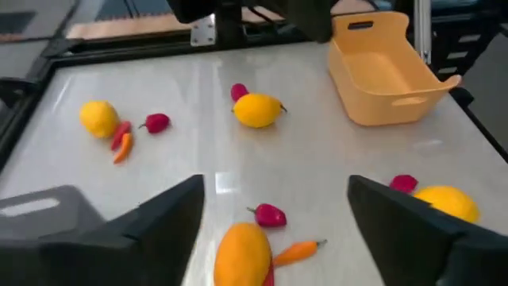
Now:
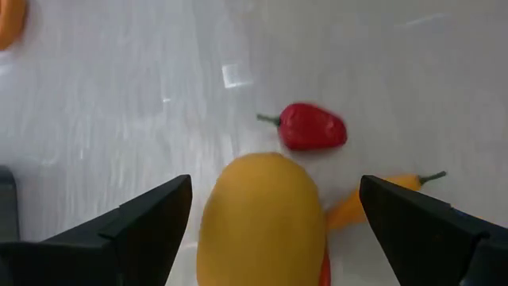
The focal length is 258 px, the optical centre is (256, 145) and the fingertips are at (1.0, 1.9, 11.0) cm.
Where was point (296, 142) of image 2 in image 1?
[262, 222]
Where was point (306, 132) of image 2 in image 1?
[267, 217]
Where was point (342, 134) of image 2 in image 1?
[284, 220]
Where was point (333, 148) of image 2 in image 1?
[280, 227]
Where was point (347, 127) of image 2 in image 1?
[286, 217]
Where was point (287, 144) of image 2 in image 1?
[258, 222]
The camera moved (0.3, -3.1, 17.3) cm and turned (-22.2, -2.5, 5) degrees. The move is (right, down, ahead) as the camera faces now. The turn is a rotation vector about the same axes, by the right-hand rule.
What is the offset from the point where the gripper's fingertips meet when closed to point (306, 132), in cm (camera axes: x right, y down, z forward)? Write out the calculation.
In image 1: (267, 217)
Lens distortion: small
Corrected for the turn = (267, 217) rotated by (22.2, 2.5, -5) degrees = (280, 114)
Parallax in x = 280 - 306 = -26 px
Pixels from centre = 280 - 256 = 24 px
Depth = (focal length * move right - pixels from centre * move ahead) / parallax = (258 * 0.3 - 24 * 17.3) / (-26) = (77.4 - 415.2) / (-26) = -337.8 / (-26) = 13.0 cm
Right of the camera = (x - centre x) * depth / focal length = (306 - 256) * 13.0 / 258 = 2.5 cm
Down from the camera = (y - centre y) * depth / focal length = (132 - 145) * 13.0 / 258 = -0.7 cm
Offset = (right, down, depth) - fingertips = (2.5, -0.7, 13.0) - (1.0, 1.9, 11.0) = (1.5, -2.6, 2.0) cm
If I closed now, would that point be between the fingertips? no
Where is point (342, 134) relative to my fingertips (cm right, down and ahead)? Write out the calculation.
In image 1: (284, 220)
Lens distortion: small
Corrected for the turn = (284, 220) rotated by (22.2, 2.5, -5) degrees = (296, 115)
Parallax in x = 296 - 342 = -46 px
Pixels from centre = 296 - 256 = 40 px
Depth = (focal length * move right - pixels from centre * move ahead) / parallax = (258 * 0.3 - 40 * 17.3) / (-46) = (77.4 - 692) / (-46) = -614.6 / (-46) = 13.4 cm
Right of the camera = (x - centre x) * depth / focal length = (342 - 256) * 13.4 / 258 = 4.5 cm
Down from the camera = (y - centre y) * depth / focal length = (134 - 145) * 13.4 / 258 = -0.6 cm
Offset = (right, down, depth) - fingertips = (4.5, -0.6, 13.4) - (1.0, 1.9, 11.0) = (3.5, -2.5, 2.4) cm
If I closed now, would that point be between the fingertips? no
